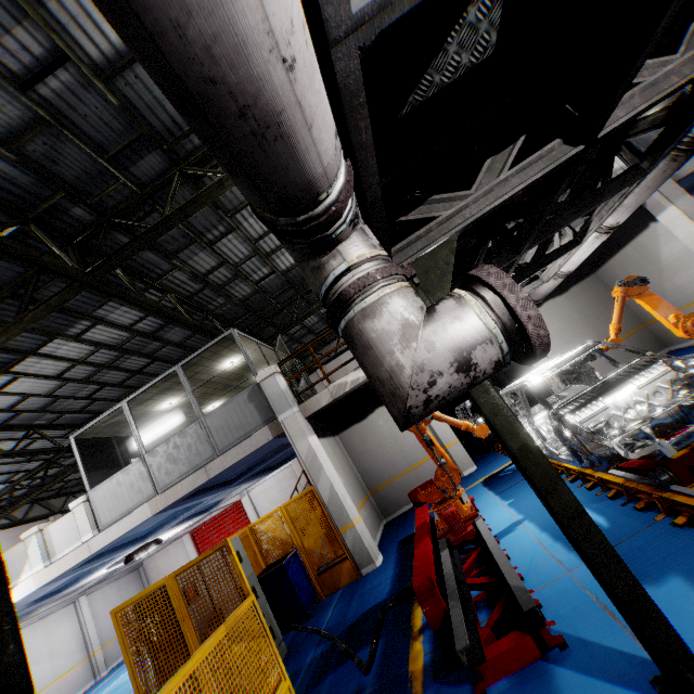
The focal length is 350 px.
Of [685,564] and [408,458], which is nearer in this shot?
[685,564]

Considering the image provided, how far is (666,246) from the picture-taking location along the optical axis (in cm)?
896

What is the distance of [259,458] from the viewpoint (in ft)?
39.4

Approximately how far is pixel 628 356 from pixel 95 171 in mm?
14955

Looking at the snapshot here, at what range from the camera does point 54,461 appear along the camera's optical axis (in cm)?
1535

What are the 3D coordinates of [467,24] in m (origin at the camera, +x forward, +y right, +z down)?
(2.29, 0.80, -2.13)

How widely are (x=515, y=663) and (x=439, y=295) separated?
3.24 meters

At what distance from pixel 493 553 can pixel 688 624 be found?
200cm

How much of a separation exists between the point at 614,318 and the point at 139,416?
13428 mm

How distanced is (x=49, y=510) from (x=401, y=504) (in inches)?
773

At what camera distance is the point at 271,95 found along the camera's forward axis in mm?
1020

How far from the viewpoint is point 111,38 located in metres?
5.16

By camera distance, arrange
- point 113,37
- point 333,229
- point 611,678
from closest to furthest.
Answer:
point 333,229 → point 611,678 → point 113,37

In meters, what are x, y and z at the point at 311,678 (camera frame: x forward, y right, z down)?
(4.97, -0.50, 4.74)

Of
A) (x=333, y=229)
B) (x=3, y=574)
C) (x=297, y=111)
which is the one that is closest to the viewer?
(x=297, y=111)

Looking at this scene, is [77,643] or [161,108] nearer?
[161,108]

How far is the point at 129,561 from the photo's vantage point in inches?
603

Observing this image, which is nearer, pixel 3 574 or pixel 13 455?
pixel 3 574

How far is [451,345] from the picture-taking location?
1.67 m

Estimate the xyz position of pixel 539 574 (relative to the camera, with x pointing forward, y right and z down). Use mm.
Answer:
(4145, 2299, 2713)

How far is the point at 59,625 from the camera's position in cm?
1627

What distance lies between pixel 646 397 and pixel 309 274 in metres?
5.05

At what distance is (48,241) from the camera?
675 centimetres
